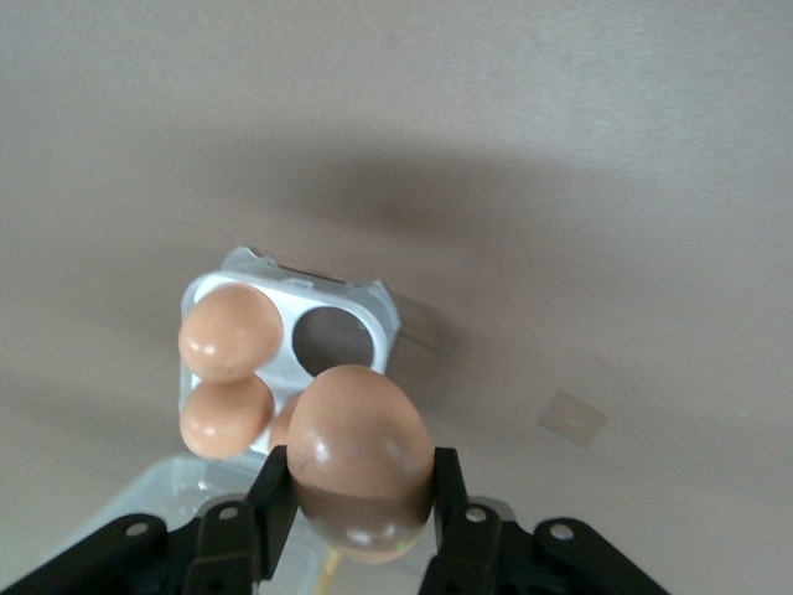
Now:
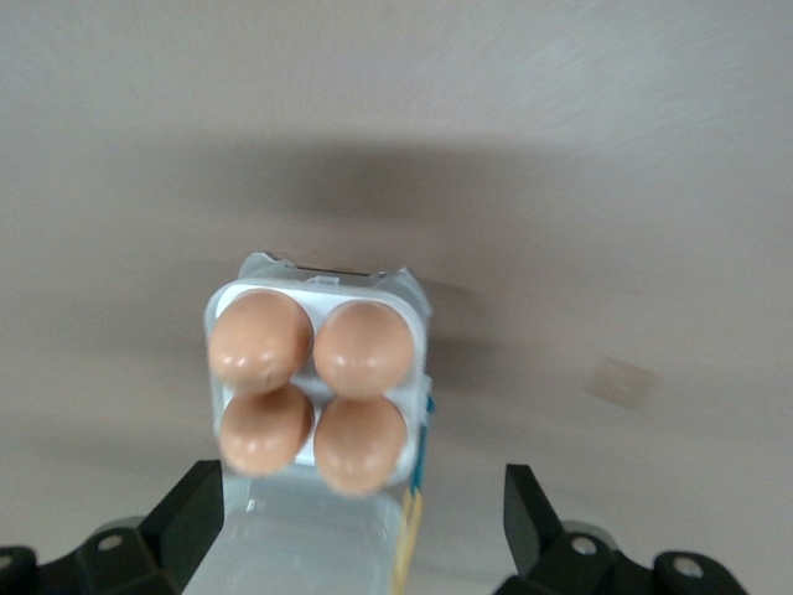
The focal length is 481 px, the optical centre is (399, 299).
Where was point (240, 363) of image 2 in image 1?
[207, 351]
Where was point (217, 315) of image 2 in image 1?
[194, 302]
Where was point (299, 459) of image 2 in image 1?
[254, 448]
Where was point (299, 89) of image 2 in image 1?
[300, 99]
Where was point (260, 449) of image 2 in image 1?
[218, 434]
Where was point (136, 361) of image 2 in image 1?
[116, 333]
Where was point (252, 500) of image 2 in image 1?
[205, 480]
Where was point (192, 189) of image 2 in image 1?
[189, 178]
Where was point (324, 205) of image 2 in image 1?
[310, 211]
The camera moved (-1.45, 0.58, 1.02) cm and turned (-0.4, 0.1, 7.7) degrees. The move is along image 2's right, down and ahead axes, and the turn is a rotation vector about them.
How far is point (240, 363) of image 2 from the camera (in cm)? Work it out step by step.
Match in image 1: (207, 351)
Lens distortion: small
With the camera's turn undone = (207, 351) rotated by (0.4, -0.1, -7.7) degrees = (215, 373)
Shift in x = 215 − 240 = -25 px
Pixels from centre = 215 − 399 = -184 px
Depth = (focal length × move right − pixels from centre × move ahead) ÷ shift = (481 × (-1.45) − (-184) × 1.02) ÷ (-25) = (-697.45 − (-187.68)) ÷ (-25) = -509.77 ÷ (-25) = 20.4 cm
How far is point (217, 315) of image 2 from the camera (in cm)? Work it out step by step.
Match in image 1: (194, 302)
Lens distortion: small
With the camera's turn undone = (194, 302) rotated by (0.4, -0.1, -7.7) degrees = (195, 326)
Shift in x = 195 − 217 = -22 px
Pixels from centre = 195 − 399 = -204 px
Depth = (focal length × move right − pixels from centre × move ahead) ÷ shift = (481 × (-1.45) − (-204) × 1.02) ÷ (-22) = (-697.45 − (-208.08)) ÷ (-22) = -489.37 ÷ (-22) = 22.2 cm
